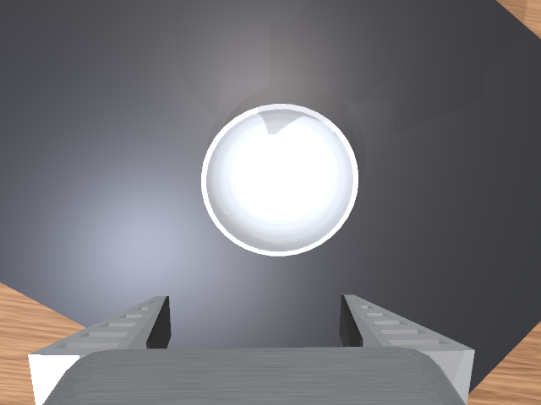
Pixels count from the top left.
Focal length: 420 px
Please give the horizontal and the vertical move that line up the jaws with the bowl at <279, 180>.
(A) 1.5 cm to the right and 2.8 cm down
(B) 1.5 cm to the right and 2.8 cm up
(B) 1.5 cm to the right and 2.8 cm up
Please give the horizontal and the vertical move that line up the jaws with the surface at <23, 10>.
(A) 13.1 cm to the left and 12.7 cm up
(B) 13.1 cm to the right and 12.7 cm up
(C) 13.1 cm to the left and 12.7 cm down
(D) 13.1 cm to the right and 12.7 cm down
(A) 13.1 cm to the left and 12.7 cm up
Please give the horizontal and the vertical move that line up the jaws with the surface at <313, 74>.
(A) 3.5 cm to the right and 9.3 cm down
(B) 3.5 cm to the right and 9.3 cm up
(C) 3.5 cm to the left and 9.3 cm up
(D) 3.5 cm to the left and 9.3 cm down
(B) 3.5 cm to the right and 9.3 cm up
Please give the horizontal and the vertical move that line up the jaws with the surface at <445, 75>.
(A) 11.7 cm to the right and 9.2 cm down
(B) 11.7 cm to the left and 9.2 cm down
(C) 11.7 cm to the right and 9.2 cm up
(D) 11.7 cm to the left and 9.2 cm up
(C) 11.7 cm to the right and 9.2 cm up
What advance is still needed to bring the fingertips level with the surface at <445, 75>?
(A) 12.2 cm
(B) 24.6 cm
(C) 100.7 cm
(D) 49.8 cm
(A) 12.2 cm
